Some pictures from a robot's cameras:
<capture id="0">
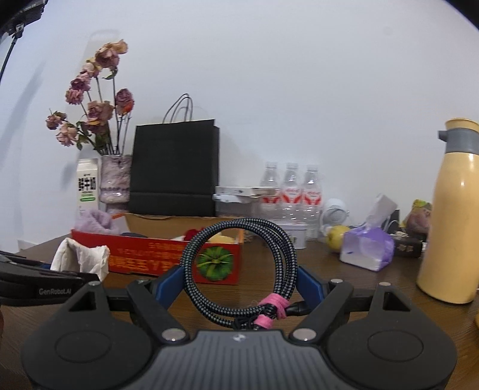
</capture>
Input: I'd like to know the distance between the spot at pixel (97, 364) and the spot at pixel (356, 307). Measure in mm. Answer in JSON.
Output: {"answer_mm": 99}
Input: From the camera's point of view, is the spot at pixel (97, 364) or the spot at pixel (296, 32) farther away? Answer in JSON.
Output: {"answer": "spot at pixel (296, 32)"}
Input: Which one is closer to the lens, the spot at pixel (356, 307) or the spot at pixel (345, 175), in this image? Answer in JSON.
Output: {"answer": "spot at pixel (356, 307)"}
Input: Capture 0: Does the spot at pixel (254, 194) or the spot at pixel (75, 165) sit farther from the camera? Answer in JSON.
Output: {"answer": "spot at pixel (75, 165)"}
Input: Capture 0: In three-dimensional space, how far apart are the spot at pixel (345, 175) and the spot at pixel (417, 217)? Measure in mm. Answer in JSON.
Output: {"answer_mm": 287}
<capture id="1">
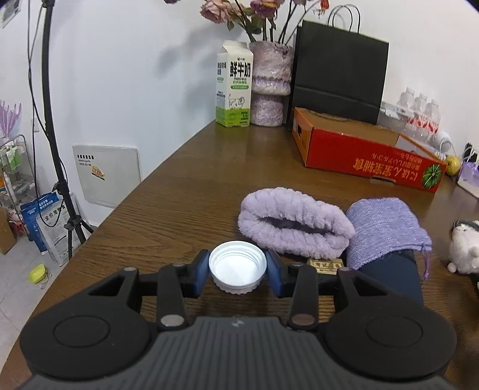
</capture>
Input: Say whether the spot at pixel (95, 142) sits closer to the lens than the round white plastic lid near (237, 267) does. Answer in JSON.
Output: {"answer": false}
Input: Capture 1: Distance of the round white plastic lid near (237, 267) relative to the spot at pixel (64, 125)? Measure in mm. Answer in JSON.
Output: {"answer_mm": 1166}
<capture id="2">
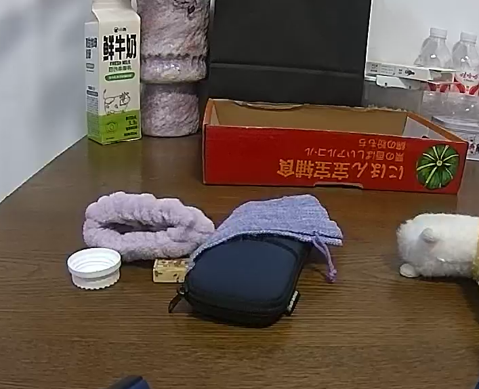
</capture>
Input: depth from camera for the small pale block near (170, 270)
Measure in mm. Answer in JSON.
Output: {"answer_mm": 368}
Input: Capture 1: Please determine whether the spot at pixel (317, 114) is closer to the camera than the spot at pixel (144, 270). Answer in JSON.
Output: {"answer": false}
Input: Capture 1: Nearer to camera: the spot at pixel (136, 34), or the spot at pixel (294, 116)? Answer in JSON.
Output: {"answer": "spot at pixel (294, 116)"}
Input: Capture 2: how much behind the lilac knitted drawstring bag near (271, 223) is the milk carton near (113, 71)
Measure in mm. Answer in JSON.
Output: {"answer_mm": 380}
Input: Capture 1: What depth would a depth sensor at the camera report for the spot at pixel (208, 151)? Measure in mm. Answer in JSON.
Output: {"answer_mm": 400}
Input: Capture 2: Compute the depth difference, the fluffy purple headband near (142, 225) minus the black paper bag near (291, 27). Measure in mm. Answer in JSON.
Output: {"answer_mm": -394}
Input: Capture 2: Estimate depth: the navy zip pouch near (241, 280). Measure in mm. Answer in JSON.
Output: {"answer_mm": 324}
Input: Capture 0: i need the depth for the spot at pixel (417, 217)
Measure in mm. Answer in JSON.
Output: {"answer_mm": 553}
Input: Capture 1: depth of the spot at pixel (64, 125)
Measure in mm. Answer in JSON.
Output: {"answer_mm": 808}
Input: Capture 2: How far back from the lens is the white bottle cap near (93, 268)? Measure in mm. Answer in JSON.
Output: {"answer_mm": 358}
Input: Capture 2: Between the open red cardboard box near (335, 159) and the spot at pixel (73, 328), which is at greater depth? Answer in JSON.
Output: {"answer": "open red cardboard box near (335, 159)"}
